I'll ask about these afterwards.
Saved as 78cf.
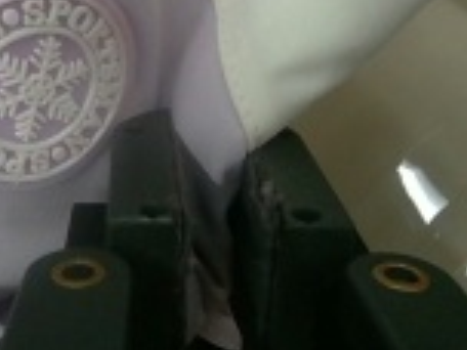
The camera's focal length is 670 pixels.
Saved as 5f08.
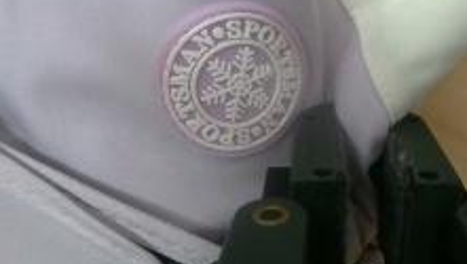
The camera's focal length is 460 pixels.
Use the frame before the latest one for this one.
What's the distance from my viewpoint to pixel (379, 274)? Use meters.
Around 0.074 m.
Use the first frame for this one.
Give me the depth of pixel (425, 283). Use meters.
Close to 0.073 m.
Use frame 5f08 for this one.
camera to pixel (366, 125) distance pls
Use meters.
That's 0.089 m.
